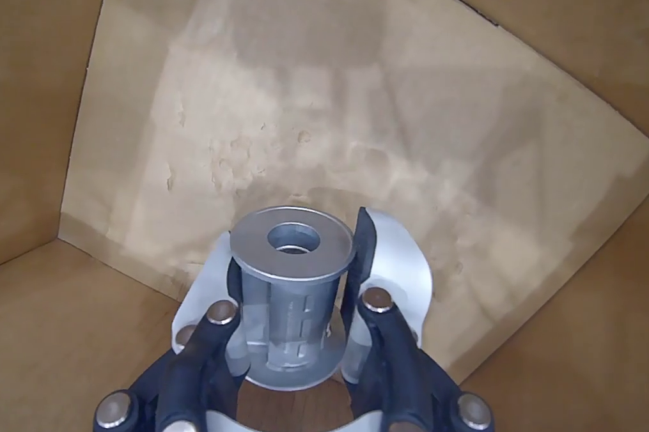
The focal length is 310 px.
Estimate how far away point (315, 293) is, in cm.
10.3
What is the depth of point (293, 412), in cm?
17.8
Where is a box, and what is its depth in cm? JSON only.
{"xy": [355, 73], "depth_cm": 14.5}
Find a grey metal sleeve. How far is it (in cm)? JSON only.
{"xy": [288, 292], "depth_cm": 10.1}
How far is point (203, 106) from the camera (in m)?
0.157
